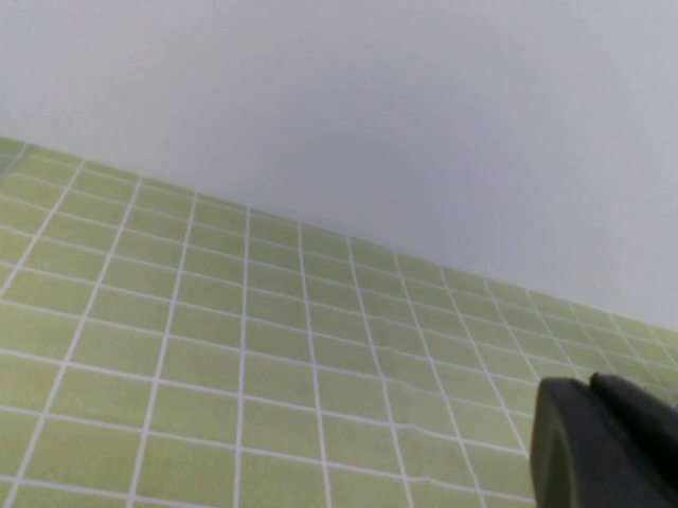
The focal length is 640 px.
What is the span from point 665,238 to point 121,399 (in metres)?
0.523

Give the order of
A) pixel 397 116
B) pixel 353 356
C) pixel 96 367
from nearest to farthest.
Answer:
1. pixel 96 367
2. pixel 353 356
3. pixel 397 116

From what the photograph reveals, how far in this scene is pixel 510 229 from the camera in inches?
23.41

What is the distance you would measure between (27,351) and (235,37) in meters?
0.280

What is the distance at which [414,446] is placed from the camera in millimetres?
373

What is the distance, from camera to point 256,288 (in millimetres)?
452

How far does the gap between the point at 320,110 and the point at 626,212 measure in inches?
11.80

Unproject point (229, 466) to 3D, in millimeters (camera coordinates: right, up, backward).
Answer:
(-49, -97, -306)

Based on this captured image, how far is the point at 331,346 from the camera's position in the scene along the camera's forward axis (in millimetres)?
427

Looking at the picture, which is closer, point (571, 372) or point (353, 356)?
point (353, 356)

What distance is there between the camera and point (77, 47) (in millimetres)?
473

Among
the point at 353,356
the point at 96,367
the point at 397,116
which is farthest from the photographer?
the point at 397,116

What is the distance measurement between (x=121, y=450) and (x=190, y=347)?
8.8 cm

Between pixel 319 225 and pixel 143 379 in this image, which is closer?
pixel 143 379

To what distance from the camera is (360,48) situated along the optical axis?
494 millimetres

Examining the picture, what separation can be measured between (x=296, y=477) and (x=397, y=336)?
0.581 feet

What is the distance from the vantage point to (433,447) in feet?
1.244

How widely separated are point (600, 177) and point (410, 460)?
1.123 feet

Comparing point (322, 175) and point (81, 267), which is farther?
point (322, 175)

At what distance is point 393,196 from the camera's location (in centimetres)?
56.8

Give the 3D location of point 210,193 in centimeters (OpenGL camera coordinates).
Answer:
(-10.4, 6.0, -54.7)

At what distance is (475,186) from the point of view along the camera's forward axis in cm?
56.8

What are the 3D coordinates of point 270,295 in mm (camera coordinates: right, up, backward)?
(-43, -23, -451)
